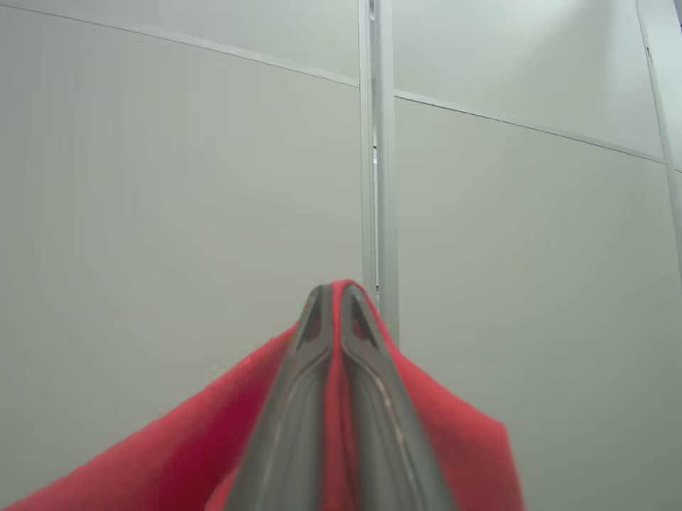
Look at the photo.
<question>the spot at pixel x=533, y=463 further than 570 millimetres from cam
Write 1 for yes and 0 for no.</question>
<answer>1</answer>
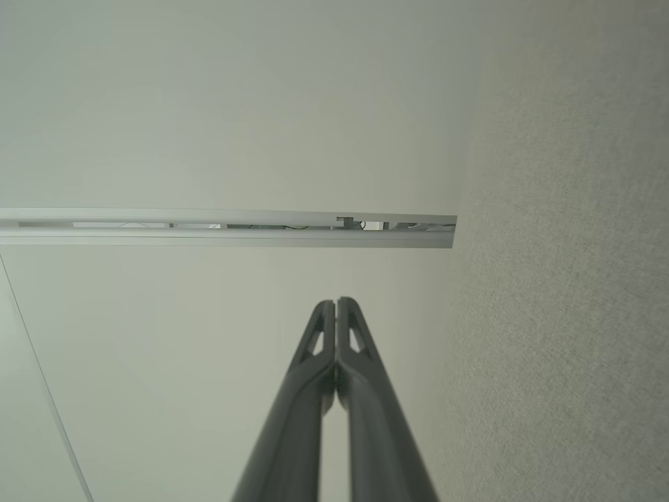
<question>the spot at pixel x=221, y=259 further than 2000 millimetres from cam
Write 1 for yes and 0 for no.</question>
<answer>0</answer>
